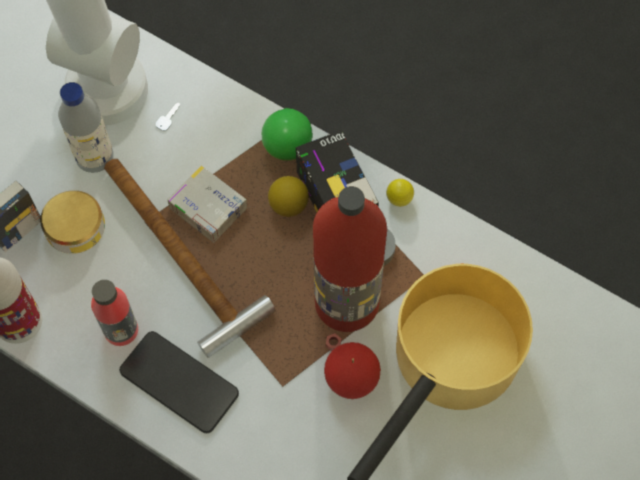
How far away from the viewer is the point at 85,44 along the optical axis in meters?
1.571

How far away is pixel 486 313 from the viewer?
1595mm

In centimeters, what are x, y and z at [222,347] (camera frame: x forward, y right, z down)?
(156.4, -12.9, 14.2)

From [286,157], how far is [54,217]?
1.085ft

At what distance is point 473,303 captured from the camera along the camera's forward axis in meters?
1.601

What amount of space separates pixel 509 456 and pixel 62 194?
701mm

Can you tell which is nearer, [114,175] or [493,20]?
[114,175]

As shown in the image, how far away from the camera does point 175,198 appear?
1.642m

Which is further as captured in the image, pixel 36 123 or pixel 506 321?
pixel 36 123

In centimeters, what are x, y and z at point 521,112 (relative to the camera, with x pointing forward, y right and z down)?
(269.6, 45.9, -29.1)

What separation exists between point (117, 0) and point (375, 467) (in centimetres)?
175.4

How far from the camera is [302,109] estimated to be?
270.2cm

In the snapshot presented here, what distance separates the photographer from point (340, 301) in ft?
4.892

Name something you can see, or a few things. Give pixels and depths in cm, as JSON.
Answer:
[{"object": "bottle", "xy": [348, 260], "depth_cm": 137.5}]

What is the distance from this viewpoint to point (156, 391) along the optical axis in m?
1.547

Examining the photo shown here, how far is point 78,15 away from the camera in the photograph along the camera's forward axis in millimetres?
1507

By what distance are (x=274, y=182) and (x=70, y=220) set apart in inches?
11.21

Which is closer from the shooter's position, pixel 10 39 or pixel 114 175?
pixel 114 175
